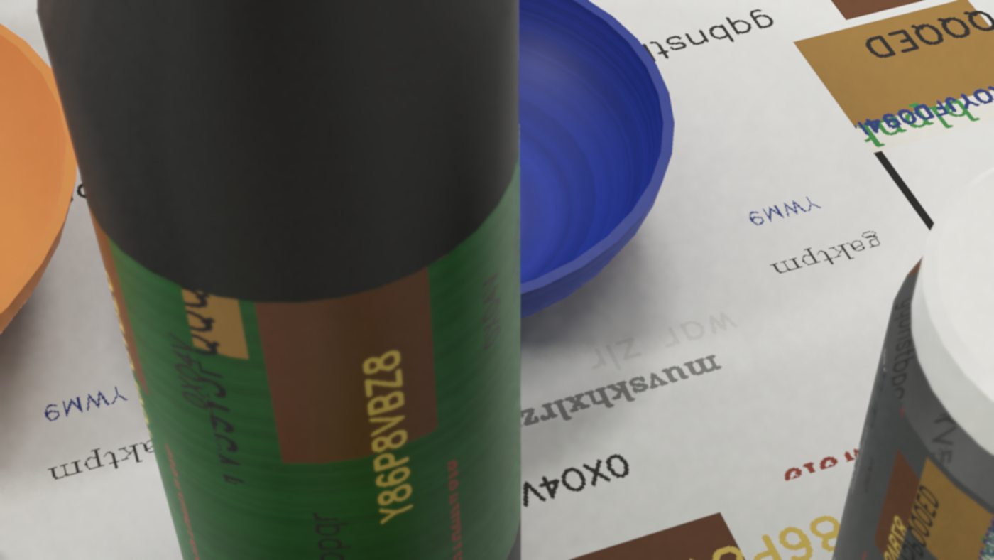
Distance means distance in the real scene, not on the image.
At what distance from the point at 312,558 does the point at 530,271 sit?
161mm

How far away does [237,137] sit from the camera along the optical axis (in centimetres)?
25.0

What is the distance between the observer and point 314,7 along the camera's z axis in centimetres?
24.3

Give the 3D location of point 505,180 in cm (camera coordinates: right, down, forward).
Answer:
(0.1, -1.7, 29.1)

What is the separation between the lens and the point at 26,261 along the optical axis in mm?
460

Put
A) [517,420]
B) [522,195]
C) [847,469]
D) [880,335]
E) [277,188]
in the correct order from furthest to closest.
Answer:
[522,195]
[880,335]
[847,469]
[517,420]
[277,188]

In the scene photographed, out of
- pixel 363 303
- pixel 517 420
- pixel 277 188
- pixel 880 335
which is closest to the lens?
pixel 277 188

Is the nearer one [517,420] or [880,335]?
[517,420]

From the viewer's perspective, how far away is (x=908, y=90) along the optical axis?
530mm

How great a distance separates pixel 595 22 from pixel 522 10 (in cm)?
2.6

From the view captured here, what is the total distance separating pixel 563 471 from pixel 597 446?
12 mm

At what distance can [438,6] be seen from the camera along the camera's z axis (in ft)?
0.83

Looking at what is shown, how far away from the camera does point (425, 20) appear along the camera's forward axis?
252 millimetres

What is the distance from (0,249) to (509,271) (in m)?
0.22

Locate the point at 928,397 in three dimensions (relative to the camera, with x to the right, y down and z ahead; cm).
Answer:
(7.1, 1.9, 28.6)

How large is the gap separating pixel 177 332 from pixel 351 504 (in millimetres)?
51

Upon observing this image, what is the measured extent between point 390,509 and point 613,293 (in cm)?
16.6

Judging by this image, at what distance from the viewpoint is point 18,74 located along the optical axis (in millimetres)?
488

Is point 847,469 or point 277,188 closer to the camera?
point 277,188

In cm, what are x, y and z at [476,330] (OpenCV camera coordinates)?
(-0.4, 0.9, 30.5)

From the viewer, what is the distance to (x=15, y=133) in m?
0.49

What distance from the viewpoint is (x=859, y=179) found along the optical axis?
505 millimetres
